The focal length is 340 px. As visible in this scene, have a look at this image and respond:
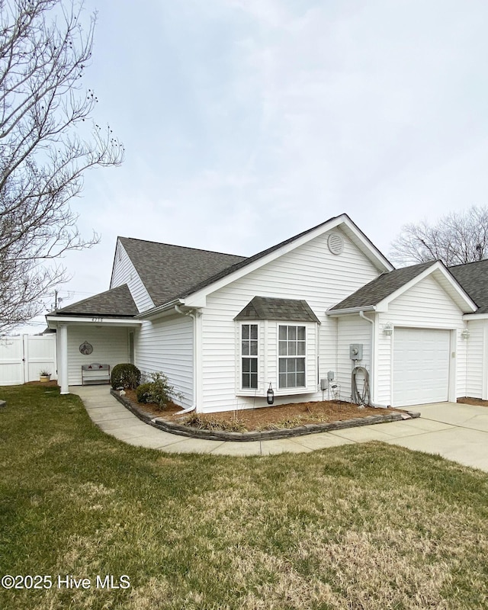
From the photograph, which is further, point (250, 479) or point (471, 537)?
point (250, 479)

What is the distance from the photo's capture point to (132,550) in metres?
2.87

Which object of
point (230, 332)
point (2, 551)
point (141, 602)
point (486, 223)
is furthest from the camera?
point (486, 223)

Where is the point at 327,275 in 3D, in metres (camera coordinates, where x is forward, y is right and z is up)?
(9.76, 2.37, 0.83)

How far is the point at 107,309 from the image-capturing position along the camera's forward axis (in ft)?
41.2

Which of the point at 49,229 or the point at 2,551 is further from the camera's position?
the point at 49,229

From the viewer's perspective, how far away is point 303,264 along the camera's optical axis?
9367mm

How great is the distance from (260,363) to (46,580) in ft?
19.9

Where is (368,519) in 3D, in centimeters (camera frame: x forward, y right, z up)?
(340, 123, -212)

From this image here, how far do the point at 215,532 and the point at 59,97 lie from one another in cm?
531

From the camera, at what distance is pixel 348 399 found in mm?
9273

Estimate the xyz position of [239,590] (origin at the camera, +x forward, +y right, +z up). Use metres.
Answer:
(2.43, -0.03, -2.02)

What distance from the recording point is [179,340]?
9000 mm

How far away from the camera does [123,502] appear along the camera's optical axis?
3719mm

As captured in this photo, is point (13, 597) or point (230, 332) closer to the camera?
point (13, 597)

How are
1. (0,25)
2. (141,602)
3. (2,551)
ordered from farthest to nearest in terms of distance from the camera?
(0,25), (2,551), (141,602)

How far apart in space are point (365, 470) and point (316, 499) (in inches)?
47.6

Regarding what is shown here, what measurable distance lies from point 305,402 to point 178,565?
6860mm

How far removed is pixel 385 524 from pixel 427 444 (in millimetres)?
3195

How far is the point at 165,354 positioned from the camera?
10.1 meters

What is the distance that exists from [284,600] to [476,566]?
5.23ft

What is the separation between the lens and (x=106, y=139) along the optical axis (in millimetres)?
4875

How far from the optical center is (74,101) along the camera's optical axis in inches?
177
